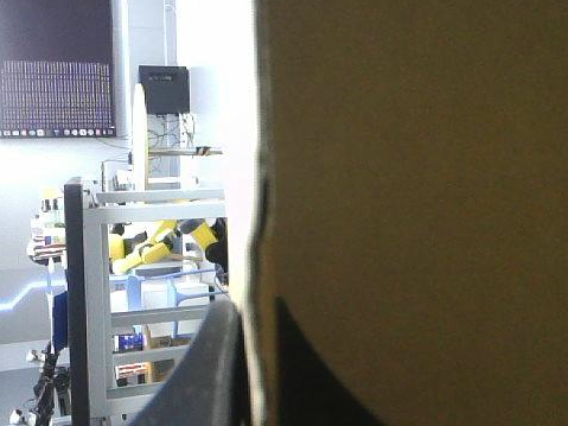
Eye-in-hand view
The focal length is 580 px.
[INFO] the spot at pixel (94, 285) z distance from camera: 1.7 m
[INFO] Euclidean distance the spot at pixel (157, 274) to the spot at pixel (24, 196): 2.2 m
[INFO] camera-to-spot at pixel (167, 259) distance: 3.6 m
